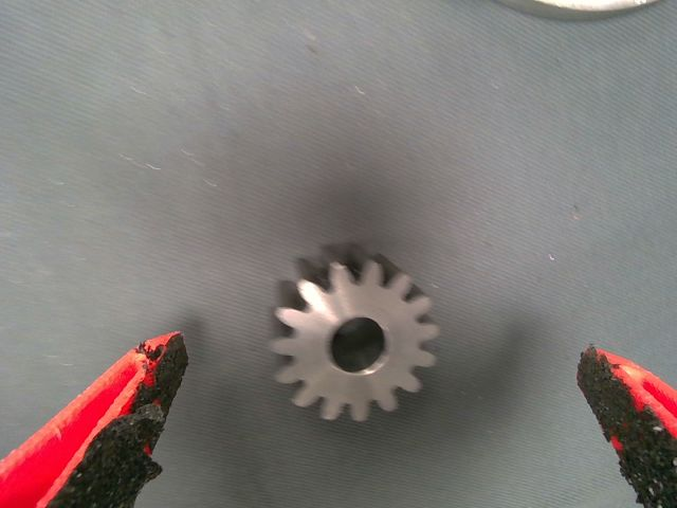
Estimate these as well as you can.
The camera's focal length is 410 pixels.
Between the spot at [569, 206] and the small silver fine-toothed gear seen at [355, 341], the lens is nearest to the small silver fine-toothed gear seen at [355, 341].
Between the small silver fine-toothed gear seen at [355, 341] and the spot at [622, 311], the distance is 0.11m.
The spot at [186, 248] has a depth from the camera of 0.12m.
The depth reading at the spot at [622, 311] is 0.15m.
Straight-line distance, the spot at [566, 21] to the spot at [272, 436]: 0.16m.
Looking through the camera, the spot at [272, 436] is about 0.14m away.
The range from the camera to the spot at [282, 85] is 0.11m.
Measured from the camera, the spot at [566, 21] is 0.12m away.
